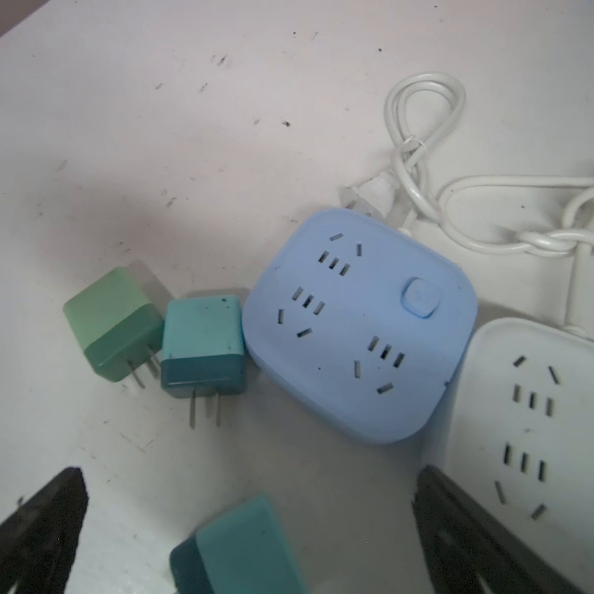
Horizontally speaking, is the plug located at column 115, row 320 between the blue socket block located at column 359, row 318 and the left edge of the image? Yes.
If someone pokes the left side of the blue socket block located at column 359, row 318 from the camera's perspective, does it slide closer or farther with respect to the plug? Farther.
